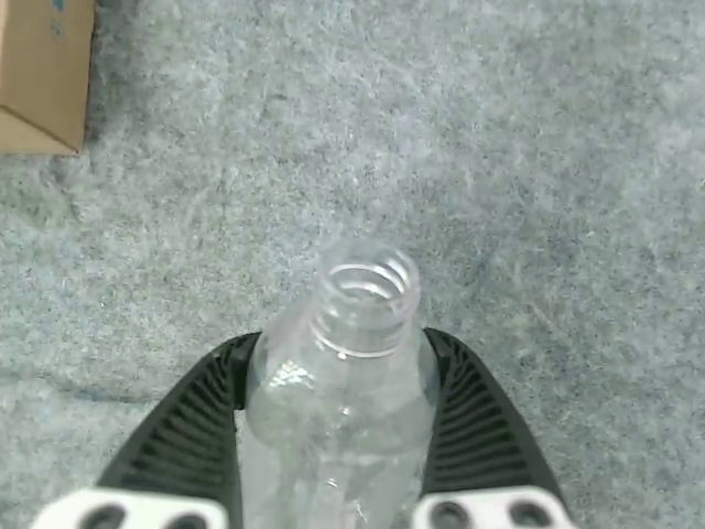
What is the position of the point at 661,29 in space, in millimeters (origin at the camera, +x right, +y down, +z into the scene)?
(120, -95, 199)

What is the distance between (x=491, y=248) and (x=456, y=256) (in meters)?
0.014

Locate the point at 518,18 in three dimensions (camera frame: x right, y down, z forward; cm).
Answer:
(6.2, -9.9, 19.9)

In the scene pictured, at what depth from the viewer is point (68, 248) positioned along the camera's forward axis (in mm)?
192

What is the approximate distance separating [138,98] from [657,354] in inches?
8.80

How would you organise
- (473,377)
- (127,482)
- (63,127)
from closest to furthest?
(127,482) < (473,377) < (63,127)

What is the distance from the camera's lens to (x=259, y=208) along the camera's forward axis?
19.3cm

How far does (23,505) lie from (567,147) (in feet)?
0.817

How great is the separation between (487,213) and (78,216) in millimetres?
158

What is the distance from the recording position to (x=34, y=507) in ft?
0.608

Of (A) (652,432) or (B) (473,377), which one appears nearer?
(B) (473,377)

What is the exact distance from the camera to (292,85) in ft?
0.646

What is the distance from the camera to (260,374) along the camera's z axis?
0.397ft

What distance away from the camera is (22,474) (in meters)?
0.186

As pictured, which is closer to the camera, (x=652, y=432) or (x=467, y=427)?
(x=467, y=427)

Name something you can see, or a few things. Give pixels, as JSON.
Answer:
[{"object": "open-necked clear bottle", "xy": [365, 297]}]

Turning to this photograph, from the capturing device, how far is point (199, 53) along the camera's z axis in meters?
0.198

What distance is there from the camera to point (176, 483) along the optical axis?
8.2 cm
